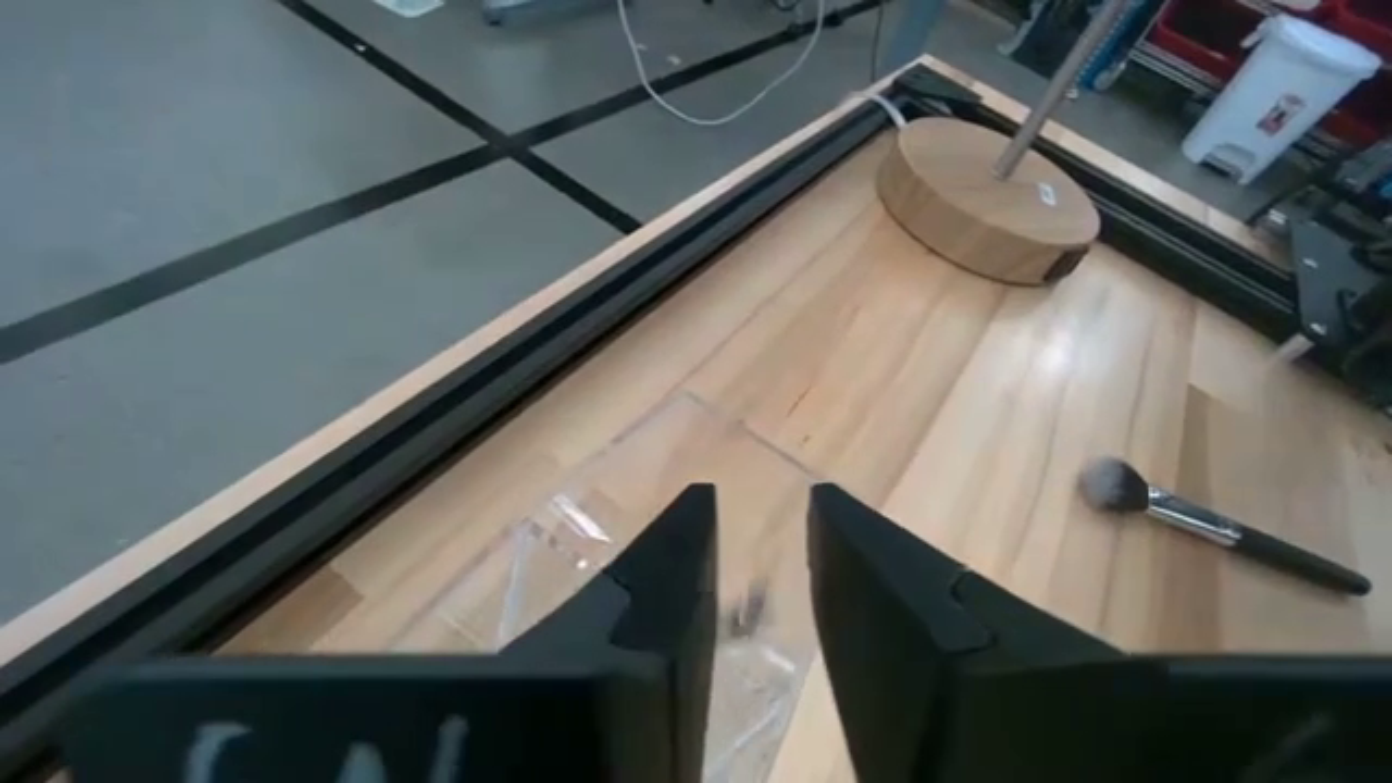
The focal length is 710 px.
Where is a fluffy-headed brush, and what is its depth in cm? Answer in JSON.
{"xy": [1208, 518], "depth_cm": 31.8}
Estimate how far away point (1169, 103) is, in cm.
344.2
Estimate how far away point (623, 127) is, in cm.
207.3
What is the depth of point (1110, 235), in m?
0.492
